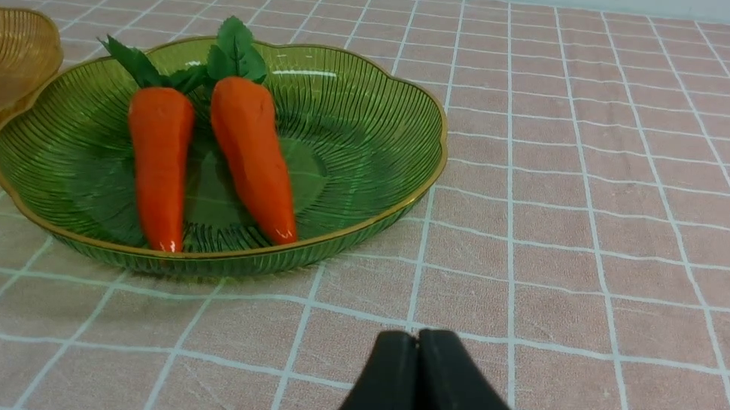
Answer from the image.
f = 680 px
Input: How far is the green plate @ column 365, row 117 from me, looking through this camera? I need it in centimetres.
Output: 46.0
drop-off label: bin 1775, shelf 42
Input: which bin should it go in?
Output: bin 1775
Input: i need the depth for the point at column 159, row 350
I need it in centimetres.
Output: 30.9
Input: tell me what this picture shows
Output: two orange-red carrots with leafy tops sit in a green dish on a table with a checked cover.
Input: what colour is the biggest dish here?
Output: green with a gold rim
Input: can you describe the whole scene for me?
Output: a ribbed green dish with a gold edge holds two carrots with green leaves, and part of an amber dish shows at the top left. they're on a pinkish-brown surface with a grid of pale lines. the dark tips of a gripper poke in at the bottom.
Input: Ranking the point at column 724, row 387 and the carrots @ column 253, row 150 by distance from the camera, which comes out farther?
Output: carrots @ column 253, row 150
